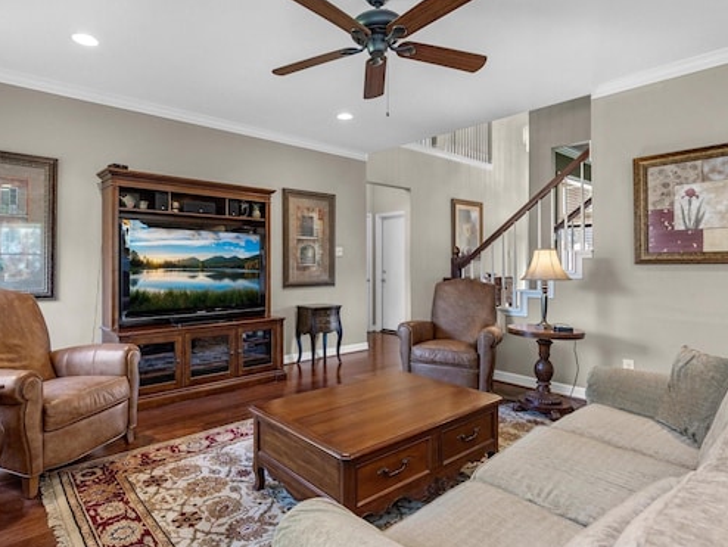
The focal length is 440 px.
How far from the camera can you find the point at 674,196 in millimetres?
3560

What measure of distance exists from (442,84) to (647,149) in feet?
5.54

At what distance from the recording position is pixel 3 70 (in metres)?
3.16

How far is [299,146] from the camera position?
5.23 meters

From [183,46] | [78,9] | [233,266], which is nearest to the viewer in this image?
[78,9]

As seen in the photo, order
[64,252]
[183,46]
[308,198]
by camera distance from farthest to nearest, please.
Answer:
1. [308,198]
2. [64,252]
3. [183,46]

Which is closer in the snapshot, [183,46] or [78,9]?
[78,9]

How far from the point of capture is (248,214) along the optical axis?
4.53m

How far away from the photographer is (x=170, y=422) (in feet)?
10.5

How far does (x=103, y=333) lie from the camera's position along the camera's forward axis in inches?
143

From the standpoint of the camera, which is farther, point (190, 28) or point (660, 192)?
point (660, 192)

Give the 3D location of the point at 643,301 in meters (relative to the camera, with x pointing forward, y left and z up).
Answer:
(3.74, -2.21, -0.22)

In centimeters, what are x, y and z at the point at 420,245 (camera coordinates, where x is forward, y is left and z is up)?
(708, -86, 44)

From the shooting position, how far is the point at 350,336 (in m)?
5.90

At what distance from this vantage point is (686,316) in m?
3.56

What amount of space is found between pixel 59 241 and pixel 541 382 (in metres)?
4.16

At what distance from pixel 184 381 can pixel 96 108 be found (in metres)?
2.53

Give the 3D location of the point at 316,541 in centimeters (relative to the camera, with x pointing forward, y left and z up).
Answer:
(90, 10, -55)

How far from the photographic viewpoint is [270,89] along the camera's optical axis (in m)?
3.70

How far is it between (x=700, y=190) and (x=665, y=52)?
1022 mm

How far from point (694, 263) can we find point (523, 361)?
5.21ft

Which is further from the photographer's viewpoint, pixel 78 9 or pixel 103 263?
pixel 103 263

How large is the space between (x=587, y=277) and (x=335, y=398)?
8.84ft
